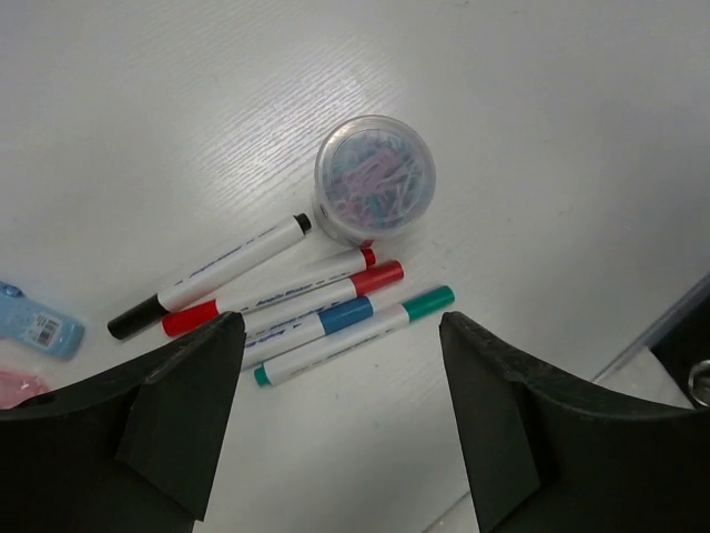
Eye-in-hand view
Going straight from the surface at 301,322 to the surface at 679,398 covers 25.0 centimeters.
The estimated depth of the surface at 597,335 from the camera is 27.4 centimeters.
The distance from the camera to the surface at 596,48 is 28.9 centimeters.
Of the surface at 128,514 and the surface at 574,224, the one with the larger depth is the surface at 574,224.
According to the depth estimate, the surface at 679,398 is 28.0 centimeters from the camera.
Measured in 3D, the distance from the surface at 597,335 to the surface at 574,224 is 7.2 centimeters.
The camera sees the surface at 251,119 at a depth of 25.5 centimeters.
